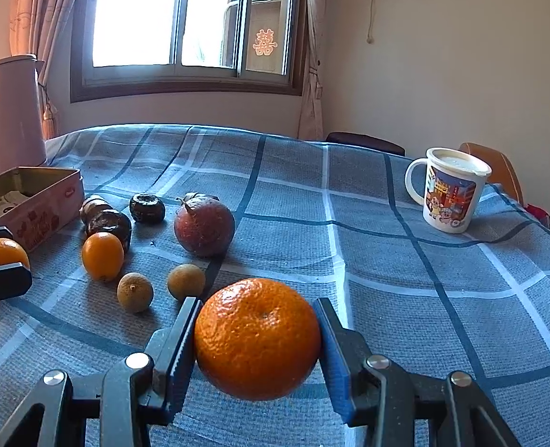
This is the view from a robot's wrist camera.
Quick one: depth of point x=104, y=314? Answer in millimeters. Approximately 165 mm.
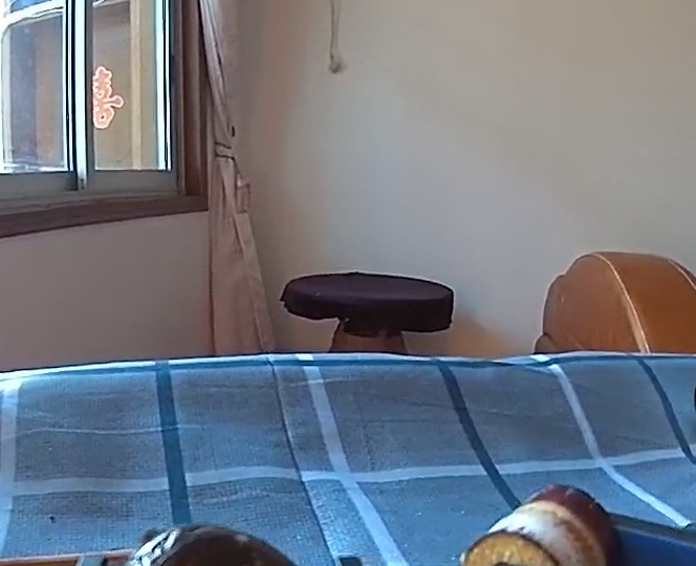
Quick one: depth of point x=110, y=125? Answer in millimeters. Approximately 2002 mm.
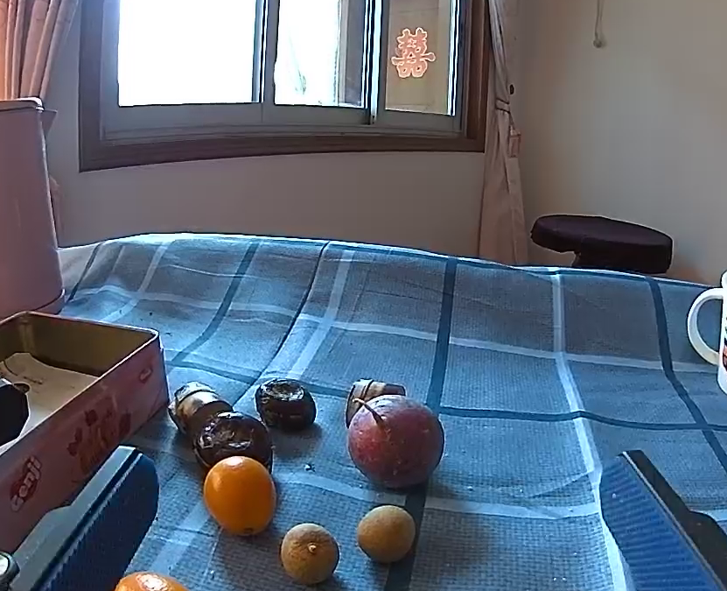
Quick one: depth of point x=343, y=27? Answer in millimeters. Approximately 1800 mm.
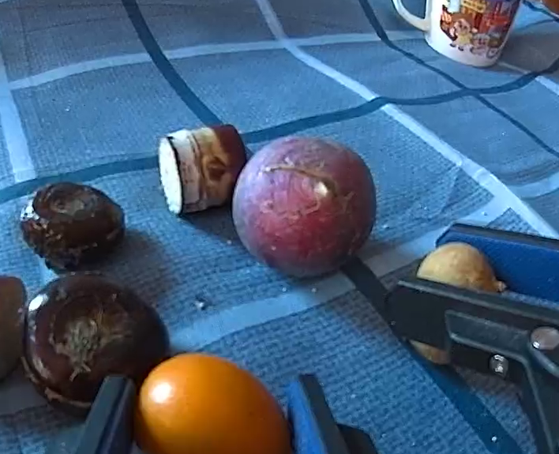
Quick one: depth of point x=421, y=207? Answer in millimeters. Approximately 223 mm.
